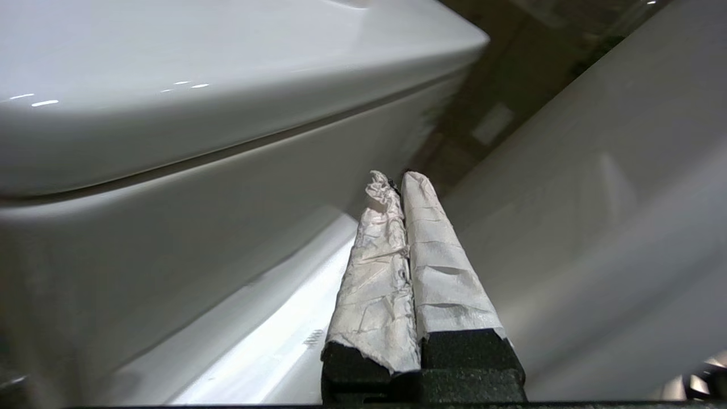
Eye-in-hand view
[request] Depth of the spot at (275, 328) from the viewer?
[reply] 0.385 m.
